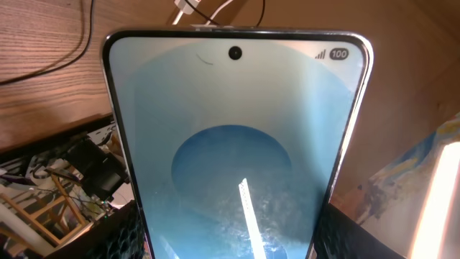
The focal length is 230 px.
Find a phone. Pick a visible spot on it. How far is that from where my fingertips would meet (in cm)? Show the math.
Where the fingertips would meet: pixel (228, 212), depth: about 9.5 cm
Phone: pixel (237, 99), depth: about 6.8 cm
Ahead = object depth - fingertip depth = 6.8 - 9.5 = -2.7 cm
Right of the fingertips: about 0.3 cm
Down from the fingertips: about -4.3 cm
Total distance = sqrt(ahead^2 + right^2 + down^2) = sqrt((-2.7)^2 + 0.3^2 + (-4.3)^2) = 5.1 cm
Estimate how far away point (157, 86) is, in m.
0.07
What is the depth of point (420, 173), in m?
2.29
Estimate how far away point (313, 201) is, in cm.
8.5
